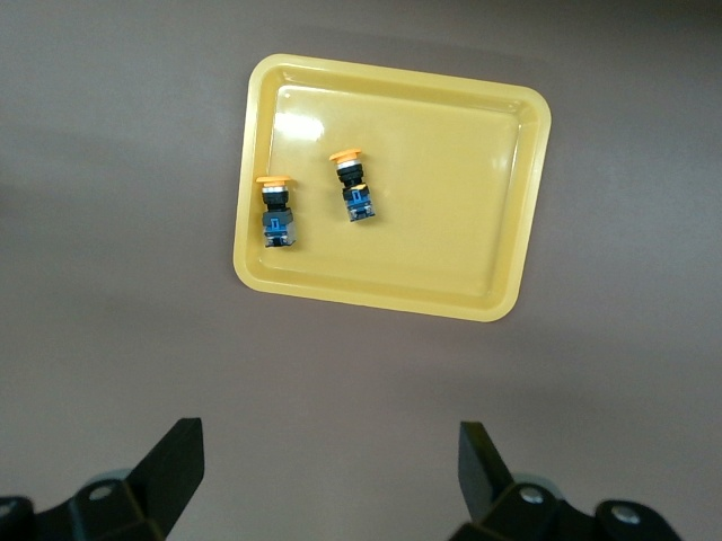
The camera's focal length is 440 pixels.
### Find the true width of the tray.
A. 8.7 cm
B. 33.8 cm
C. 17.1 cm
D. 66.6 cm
B.

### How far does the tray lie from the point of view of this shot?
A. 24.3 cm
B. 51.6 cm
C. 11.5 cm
B.

